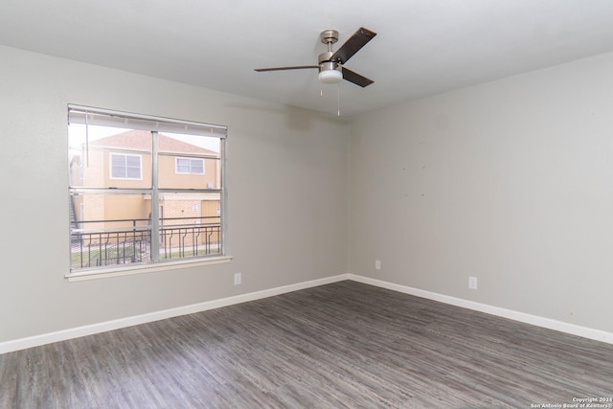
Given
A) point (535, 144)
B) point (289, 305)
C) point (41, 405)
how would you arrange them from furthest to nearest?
point (289, 305), point (535, 144), point (41, 405)

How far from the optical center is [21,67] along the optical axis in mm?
2807

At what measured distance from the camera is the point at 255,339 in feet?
9.90

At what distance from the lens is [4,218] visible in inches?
108

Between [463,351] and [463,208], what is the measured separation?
1678 millimetres

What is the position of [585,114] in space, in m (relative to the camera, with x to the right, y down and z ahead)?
(2.48, -0.80, 3.03)

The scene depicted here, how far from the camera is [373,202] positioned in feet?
16.0

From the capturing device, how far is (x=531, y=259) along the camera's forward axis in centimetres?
336

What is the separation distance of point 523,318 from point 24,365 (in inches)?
171

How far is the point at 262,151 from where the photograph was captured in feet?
14.0

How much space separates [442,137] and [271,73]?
2154 mm

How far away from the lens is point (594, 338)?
9.69ft

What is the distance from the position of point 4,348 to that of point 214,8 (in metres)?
3.07

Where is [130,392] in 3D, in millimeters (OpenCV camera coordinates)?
(-1132, 1210, 2199)

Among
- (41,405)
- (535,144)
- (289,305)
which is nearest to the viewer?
(41,405)

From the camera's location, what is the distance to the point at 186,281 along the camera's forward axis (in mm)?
3697

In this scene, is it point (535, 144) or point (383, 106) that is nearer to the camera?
point (535, 144)

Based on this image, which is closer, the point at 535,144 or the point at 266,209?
the point at 535,144

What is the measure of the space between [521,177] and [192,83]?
139 inches

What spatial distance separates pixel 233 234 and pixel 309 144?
1.68m

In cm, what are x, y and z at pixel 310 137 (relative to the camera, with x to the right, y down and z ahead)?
(6, -94, 478)

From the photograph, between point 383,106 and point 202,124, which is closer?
point 202,124

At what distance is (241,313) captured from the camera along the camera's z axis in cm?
368
